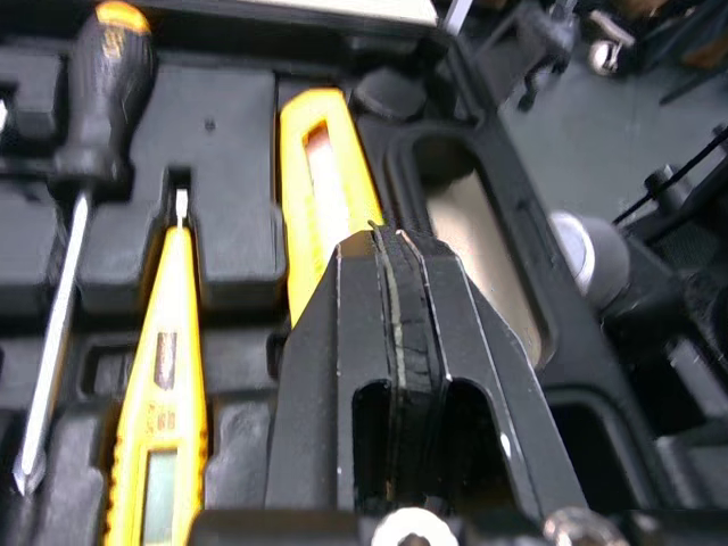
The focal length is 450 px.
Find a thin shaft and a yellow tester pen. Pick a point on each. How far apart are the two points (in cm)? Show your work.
Thin shaft: pixel (29, 471), depth ≈ 8.3 cm
Yellow tester pen: pixel (327, 188), depth ≈ 13.0 cm
Offset across the image ≈ 8.1 cm
Depth offset = 13.0 - 8.3 = 4.7 cm
Total distance = √(offset across the image² + depth offset²) = √(8.1² + 4.7²) = 9.4 cm
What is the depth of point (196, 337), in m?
0.105
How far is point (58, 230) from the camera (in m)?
0.112
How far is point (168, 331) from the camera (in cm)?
10.2
